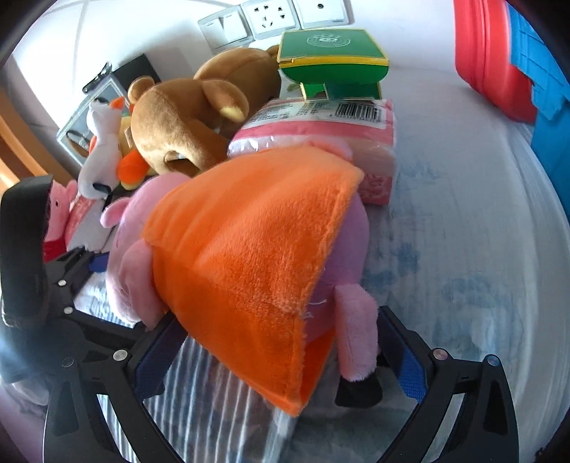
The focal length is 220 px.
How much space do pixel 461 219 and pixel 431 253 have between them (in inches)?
1.33

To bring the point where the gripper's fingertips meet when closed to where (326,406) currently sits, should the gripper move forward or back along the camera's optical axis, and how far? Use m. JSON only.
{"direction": "back", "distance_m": 0.053}

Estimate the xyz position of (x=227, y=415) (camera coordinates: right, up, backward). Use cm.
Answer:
(-2.7, -8.6, -8.2)

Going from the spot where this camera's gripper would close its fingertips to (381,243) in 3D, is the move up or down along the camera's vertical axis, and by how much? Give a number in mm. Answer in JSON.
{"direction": "up", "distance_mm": 36}

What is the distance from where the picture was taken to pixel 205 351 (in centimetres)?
10.5

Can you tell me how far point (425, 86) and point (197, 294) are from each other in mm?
313

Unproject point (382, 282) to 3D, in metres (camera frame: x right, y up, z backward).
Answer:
(0.049, -0.019, -0.096)

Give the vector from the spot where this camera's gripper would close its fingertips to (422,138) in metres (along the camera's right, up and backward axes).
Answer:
(0.111, 0.119, -0.004)

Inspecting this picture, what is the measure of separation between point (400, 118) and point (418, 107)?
3.7 centimetres

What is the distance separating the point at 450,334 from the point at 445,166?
111mm

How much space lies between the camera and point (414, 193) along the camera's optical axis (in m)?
0.113

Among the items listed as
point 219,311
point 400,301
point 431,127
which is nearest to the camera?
point 219,311

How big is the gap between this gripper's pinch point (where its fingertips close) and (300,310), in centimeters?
7.5

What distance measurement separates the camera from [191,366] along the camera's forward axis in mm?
101

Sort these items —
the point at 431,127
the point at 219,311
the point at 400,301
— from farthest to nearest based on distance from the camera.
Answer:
the point at 431,127
the point at 400,301
the point at 219,311

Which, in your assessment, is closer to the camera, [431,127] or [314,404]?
[314,404]

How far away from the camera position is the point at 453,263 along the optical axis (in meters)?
0.087

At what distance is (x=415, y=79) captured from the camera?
0.187m

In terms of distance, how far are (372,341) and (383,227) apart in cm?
6.4

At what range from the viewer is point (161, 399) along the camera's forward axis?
9.3cm

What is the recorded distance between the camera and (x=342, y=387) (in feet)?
0.223

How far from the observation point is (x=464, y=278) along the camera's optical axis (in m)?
0.081

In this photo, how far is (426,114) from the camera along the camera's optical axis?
0.147m

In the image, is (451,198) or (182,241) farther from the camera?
(451,198)

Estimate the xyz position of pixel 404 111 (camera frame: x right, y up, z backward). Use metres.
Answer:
(0.117, 0.125, -0.156)

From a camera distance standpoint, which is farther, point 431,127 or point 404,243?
point 431,127

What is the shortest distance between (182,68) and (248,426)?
21.18 inches
